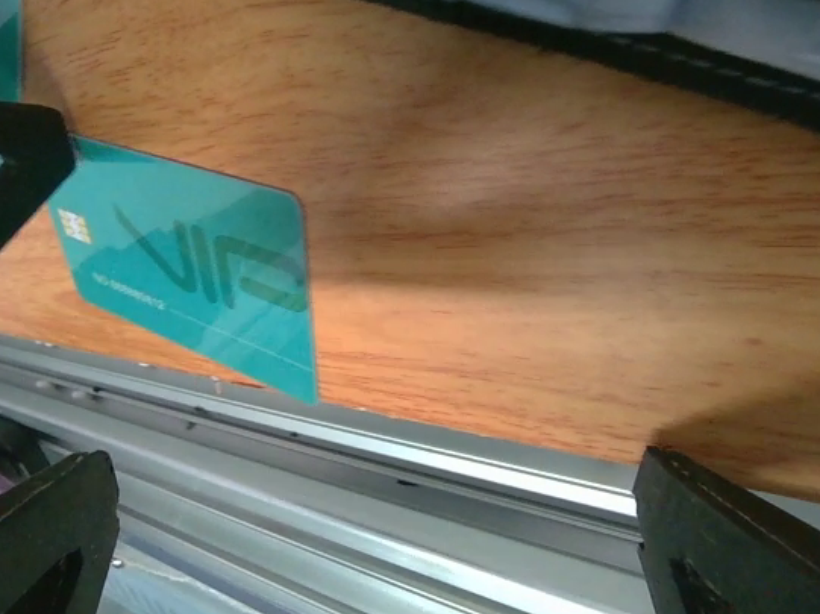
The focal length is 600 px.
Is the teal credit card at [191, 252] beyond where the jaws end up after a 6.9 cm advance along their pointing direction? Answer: Nope
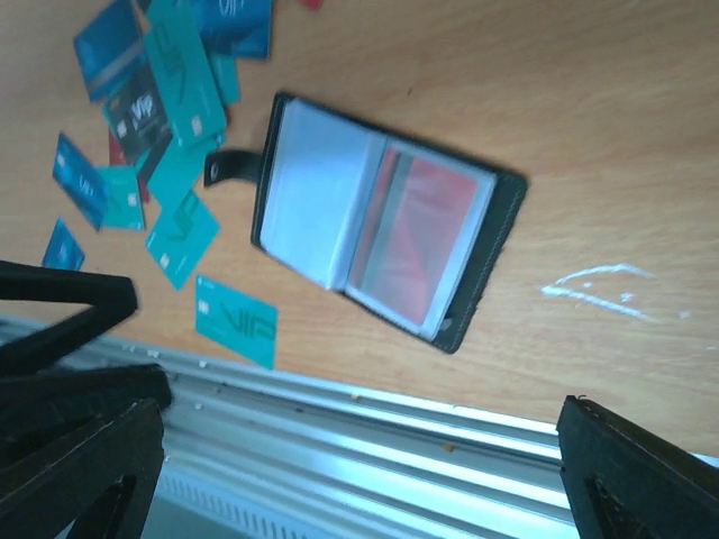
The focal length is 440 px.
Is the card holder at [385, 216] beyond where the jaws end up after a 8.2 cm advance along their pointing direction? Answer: Yep
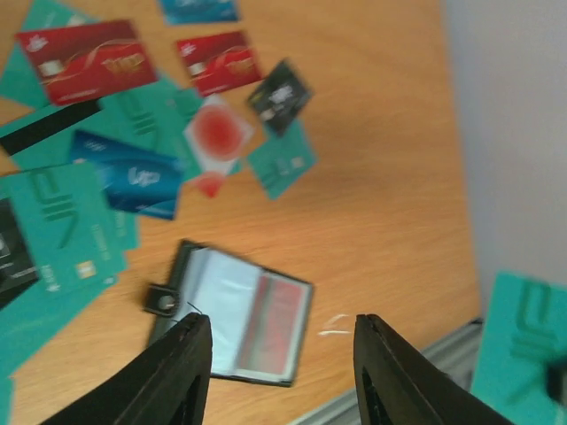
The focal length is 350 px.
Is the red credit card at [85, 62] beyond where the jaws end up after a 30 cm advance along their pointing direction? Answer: Nope
